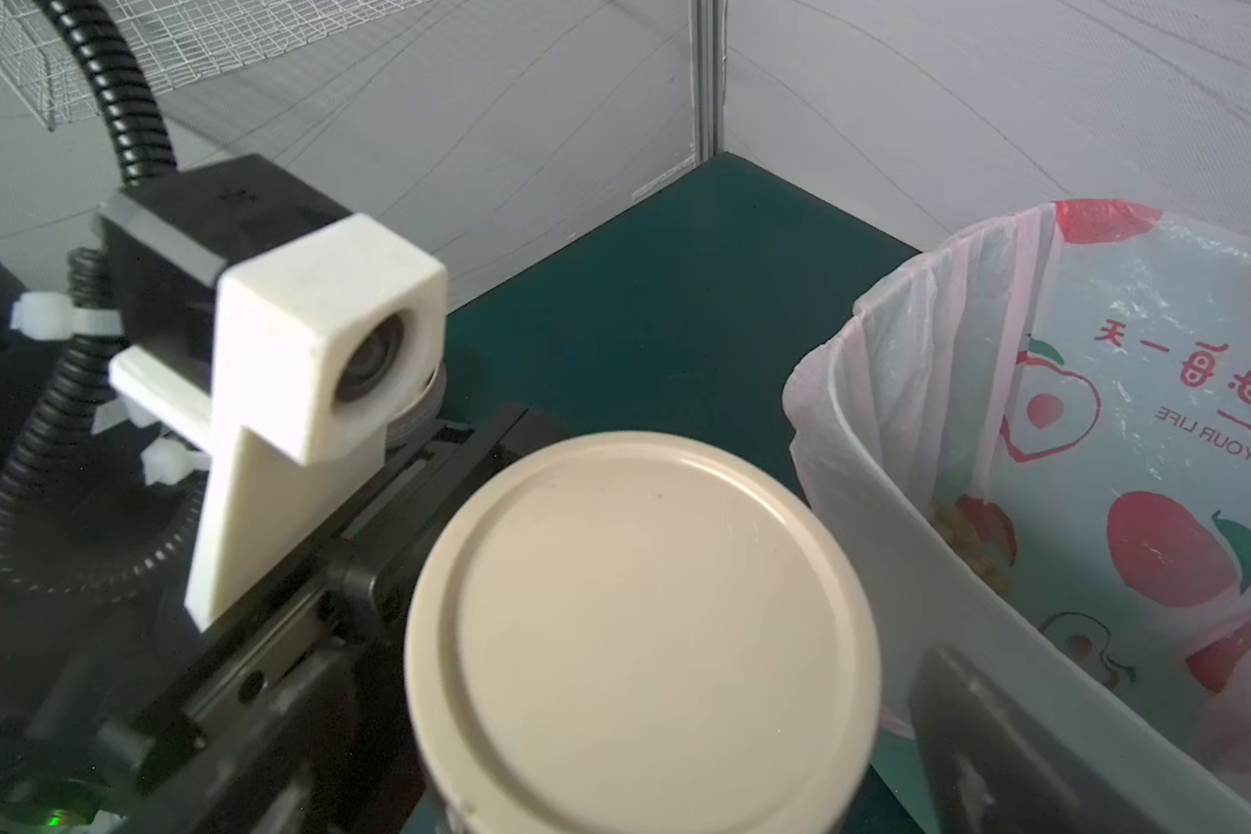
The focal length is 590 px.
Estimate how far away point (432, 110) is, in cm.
62.0
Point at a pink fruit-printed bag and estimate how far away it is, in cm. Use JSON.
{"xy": [1169, 409], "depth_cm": 28.5}
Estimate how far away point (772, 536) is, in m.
0.11
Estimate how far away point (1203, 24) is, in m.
0.41
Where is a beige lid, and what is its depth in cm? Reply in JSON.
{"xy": [643, 650], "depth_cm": 9.4}
